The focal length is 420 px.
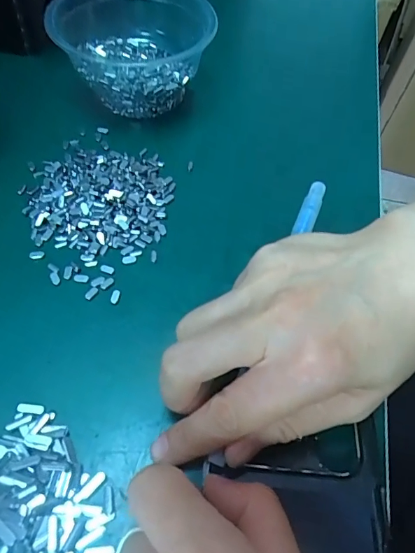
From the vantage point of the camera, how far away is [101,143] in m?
0.294

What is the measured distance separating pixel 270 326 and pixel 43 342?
4.86 inches

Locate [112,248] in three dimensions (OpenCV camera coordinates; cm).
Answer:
(-5.6, -1.6, 24.6)

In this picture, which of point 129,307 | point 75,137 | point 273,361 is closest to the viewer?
point 273,361

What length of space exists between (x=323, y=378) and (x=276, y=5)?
63.4 centimetres

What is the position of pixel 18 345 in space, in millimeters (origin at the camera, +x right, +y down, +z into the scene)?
(-96, 35, 214)

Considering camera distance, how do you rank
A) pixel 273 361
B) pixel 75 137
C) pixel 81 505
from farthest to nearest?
1. pixel 75 137
2. pixel 81 505
3. pixel 273 361

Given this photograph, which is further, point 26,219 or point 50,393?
point 26,219

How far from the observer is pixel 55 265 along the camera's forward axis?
23.8cm

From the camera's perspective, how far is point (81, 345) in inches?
8.41

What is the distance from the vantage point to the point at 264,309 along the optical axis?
0.526 ft

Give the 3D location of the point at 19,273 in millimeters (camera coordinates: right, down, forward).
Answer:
(-106, -2, 237)

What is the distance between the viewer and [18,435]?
18.8 cm

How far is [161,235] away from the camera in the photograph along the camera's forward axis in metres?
0.253

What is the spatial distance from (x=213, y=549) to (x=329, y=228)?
0.748 meters

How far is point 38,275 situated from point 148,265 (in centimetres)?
6.1

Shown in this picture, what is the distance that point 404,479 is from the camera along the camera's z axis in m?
0.328

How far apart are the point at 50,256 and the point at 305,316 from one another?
0.156 m

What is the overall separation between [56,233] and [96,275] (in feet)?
0.129

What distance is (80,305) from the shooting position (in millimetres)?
226

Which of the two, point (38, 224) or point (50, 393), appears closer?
point (50, 393)

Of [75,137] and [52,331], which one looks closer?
[52,331]

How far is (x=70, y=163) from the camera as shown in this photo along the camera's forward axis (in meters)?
0.278
